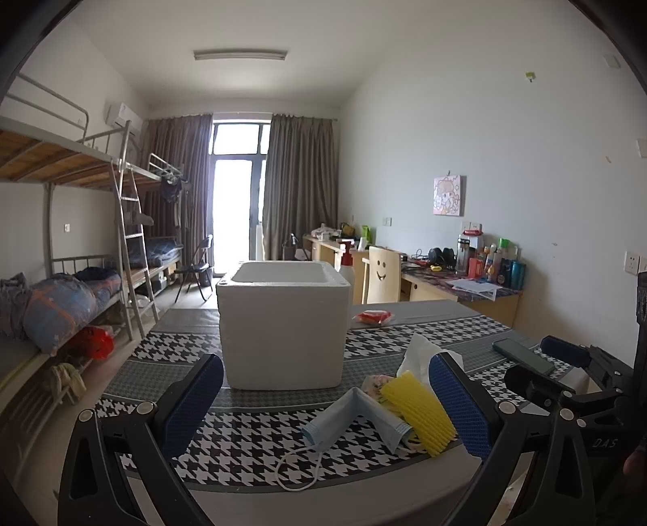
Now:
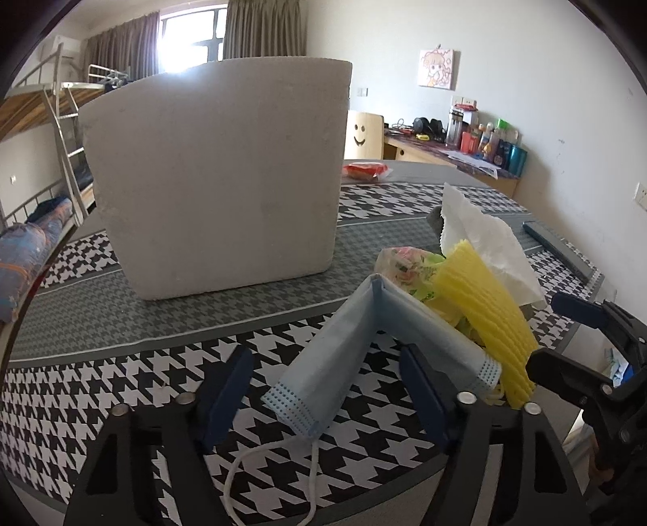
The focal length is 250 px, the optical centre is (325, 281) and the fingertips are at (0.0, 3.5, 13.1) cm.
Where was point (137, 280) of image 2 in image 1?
[233, 377]
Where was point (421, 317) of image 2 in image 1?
[375, 407]
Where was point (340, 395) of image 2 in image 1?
[335, 437]
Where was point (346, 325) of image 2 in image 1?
[338, 406]
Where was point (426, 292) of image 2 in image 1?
[384, 397]
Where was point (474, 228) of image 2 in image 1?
[425, 361]
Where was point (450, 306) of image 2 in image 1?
[391, 403]
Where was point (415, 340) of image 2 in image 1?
[371, 416]
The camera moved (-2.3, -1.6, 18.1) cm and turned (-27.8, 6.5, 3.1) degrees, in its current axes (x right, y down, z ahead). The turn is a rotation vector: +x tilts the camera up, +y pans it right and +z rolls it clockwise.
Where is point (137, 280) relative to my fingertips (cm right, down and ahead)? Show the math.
In image 1: (233, 377)
Lens distortion: too large to triangulate
Depth ≈ 14.9 cm
Right of the camera ≈ -14.2 cm
Down from the camera ≈ -0.1 cm
From the fingertips = (right, down, depth) - fingertips = (-14.2, -0.1, 14.9) - (0.0, 3.5, 13.1) = (-14.2, -3.6, 1.8) cm
Would the fingertips close on that exact spot? no
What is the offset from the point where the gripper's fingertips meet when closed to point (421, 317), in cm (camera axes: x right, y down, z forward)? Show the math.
In image 1: (375, 407)
Lens distortion: significant, but it mostly cancels in the depth
With the camera's turn undone = (375, 407) rotated by (27.8, -6.5, -3.1) degrees = (345, 274)
Shift in x = 345 - 421 = -76 px
Pixels from centre = 345 - 325 = 20 px
Depth = (focal length × move right - pixels from centre × move ahead) / shift = (250 × (-2.3) - 20 × 18.1) / (-76) = (-575 - 362) / (-76) = -937 / (-76) = 12.3 cm
Right of the camera ≈ 5.0 cm
Down from the camera ≈ 1.9 cm
From the fingertips = (right, down, depth) - fingertips = (5.0, 1.9, 12.3) - (0.0, 3.5, 13.1) = (5.0, -1.6, -0.8) cm
Would the fingertips close on that exact spot? no
